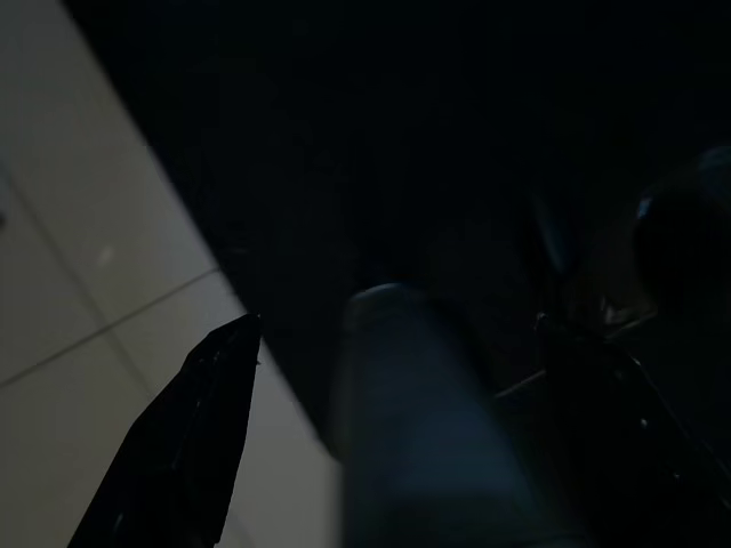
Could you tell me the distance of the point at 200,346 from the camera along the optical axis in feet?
0.29

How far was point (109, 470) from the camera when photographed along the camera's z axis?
0.07 m

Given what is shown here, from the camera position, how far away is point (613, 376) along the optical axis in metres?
0.08

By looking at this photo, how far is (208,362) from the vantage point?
84mm

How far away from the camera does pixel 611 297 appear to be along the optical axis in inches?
15.06

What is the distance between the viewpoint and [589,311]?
0.40 m

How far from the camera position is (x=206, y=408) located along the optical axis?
3.02 inches
